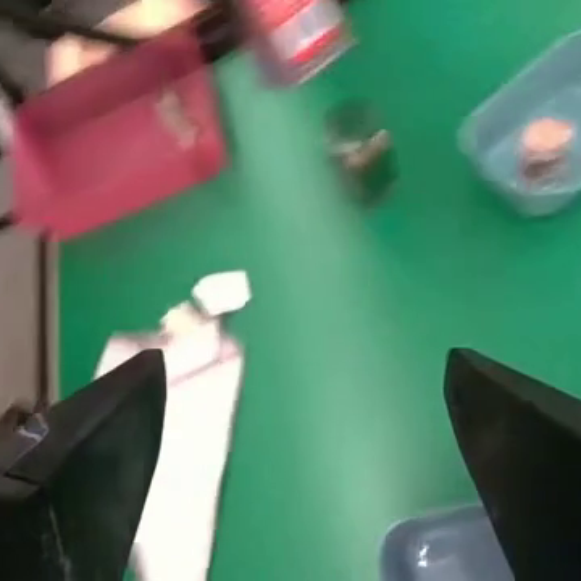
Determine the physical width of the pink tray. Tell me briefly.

Around 26.0 cm across.

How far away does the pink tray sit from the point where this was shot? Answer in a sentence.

It's about 66.2 cm away.

